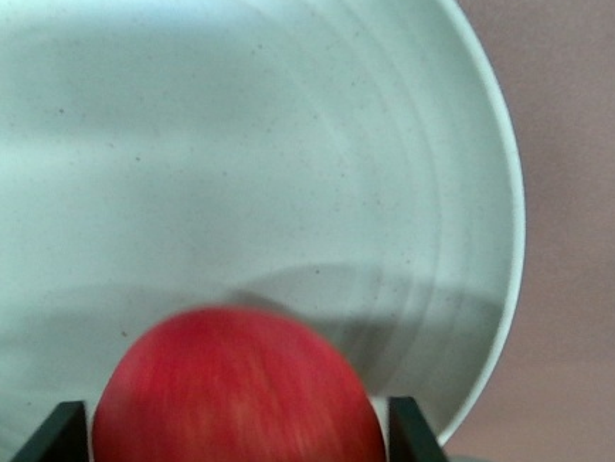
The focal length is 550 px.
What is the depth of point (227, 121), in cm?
14.3
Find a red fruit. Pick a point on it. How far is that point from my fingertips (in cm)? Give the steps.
Where the fingertips would meet: pixel (239, 444), depth ≈ 16.4 cm
Red fruit: pixel (238, 448), depth ≈ 11.0 cm
Ahead = object depth - fingertip depth = 11.0 - 16.4 = -5.4 cm
Right of the fingertips ≈ 0.3 cm
Down from the fingertips ≈ -1.9 cm
Distance = √(ahead² + right² + down²) = √((-5.4)² + 0.3² + (-1.9)²) = 5.7 cm
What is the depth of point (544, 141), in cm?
14.9
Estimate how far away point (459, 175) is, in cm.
13.9
